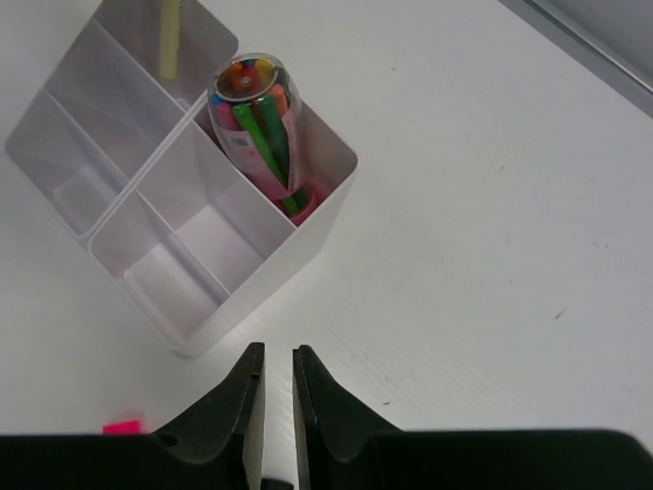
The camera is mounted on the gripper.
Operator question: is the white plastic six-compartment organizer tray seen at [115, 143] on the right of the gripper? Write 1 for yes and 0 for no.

0

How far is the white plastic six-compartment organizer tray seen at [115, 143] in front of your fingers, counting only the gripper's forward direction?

26.4 cm

